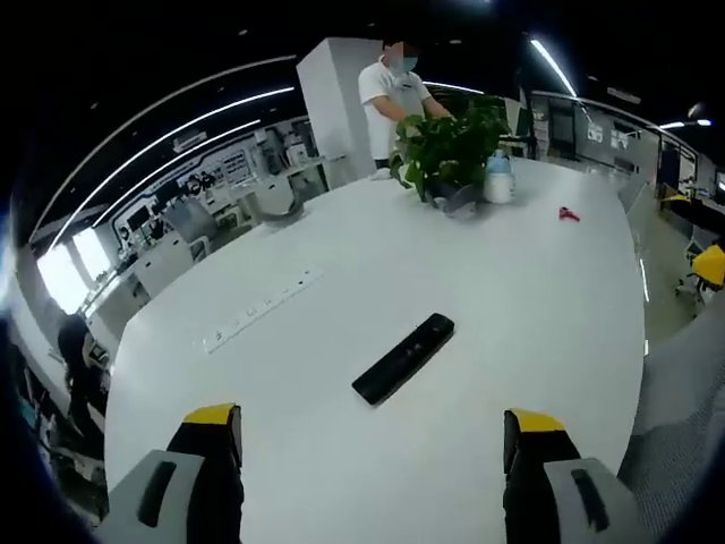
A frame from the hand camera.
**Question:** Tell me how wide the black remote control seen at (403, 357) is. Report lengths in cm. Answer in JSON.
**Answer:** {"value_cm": 4.0}

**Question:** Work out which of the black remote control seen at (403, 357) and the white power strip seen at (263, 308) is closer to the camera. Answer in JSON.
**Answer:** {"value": "black remote control"}

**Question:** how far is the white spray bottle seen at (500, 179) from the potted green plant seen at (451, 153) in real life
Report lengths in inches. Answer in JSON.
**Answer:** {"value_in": 6.1}

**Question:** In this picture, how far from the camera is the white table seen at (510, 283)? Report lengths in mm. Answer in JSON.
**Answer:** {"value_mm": 348}

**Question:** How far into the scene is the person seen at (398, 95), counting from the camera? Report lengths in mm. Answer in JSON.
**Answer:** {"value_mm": 1062}

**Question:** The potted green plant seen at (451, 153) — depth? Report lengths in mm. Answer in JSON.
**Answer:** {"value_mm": 539}

